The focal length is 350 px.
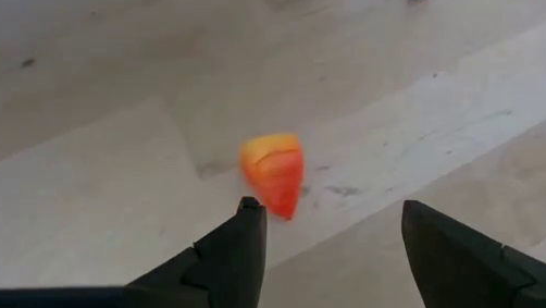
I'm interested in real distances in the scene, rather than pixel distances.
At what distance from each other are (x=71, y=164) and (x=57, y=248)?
3.5 centimetres

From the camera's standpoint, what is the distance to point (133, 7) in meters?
0.176

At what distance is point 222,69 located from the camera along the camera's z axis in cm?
17.0

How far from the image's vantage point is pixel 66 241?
0.151 m

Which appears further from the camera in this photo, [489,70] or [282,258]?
[489,70]

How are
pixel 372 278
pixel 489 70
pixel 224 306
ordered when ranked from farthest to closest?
pixel 489 70 > pixel 372 278 > pixel 224 306

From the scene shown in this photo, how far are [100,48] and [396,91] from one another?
143 millimetres

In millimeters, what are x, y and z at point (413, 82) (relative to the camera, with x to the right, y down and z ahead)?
(70, -36, 170)

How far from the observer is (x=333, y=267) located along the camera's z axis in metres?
0.150

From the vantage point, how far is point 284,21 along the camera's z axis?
0.578 ft

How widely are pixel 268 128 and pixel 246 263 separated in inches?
3.57

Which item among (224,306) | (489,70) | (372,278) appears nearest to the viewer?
(224,306)

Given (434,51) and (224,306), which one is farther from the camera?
(434,51)

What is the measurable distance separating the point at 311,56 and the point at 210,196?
0.082 meters

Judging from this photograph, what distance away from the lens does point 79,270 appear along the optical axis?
14.9 centimetres

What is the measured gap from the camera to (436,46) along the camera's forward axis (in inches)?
6.86

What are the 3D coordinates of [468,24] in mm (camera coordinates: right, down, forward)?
(103, -69, 177)

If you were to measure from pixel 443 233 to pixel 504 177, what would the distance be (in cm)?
10.8

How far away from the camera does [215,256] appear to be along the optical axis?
72 mm

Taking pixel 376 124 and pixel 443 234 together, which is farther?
pixel 376 124

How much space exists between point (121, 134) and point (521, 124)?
0.628 feet

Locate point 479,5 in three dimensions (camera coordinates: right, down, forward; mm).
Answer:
(111, -80, 180)

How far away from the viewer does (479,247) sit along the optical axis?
2.76 inches
